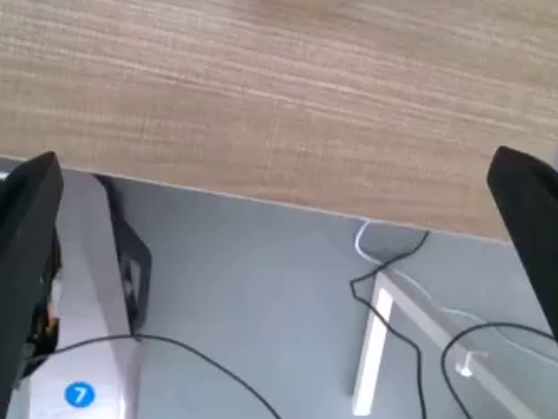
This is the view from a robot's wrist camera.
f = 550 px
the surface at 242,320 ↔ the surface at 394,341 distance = 351 millimeters.
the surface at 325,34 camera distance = 326 millimeters.
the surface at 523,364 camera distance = 1377 millimeters.
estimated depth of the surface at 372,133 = 348 millimeters.
